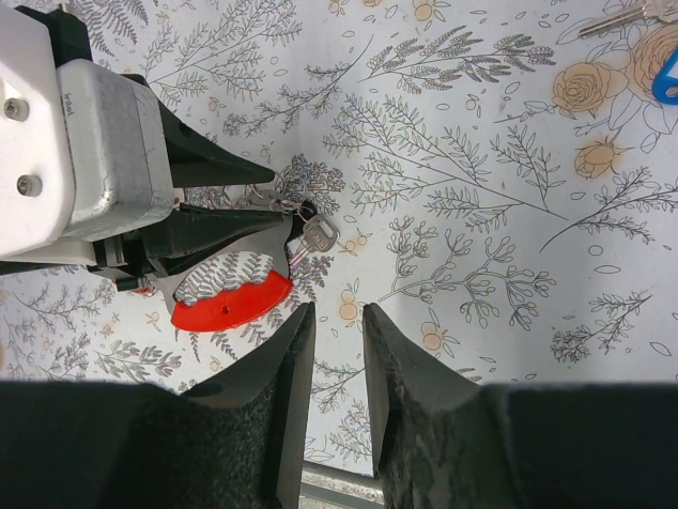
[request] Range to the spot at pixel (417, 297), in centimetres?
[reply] 25.9 centimetres
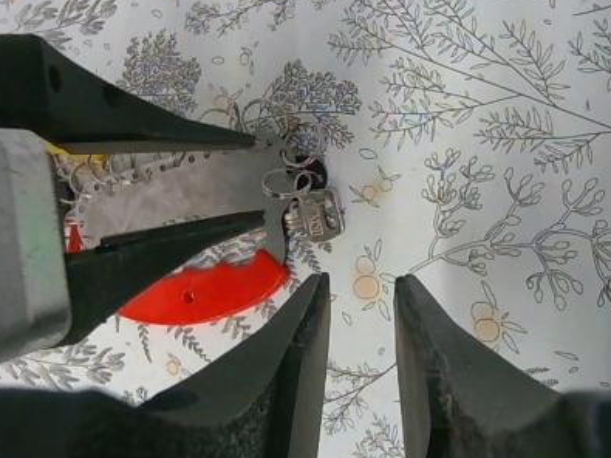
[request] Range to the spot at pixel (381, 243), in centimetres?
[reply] 27.6 centimetres
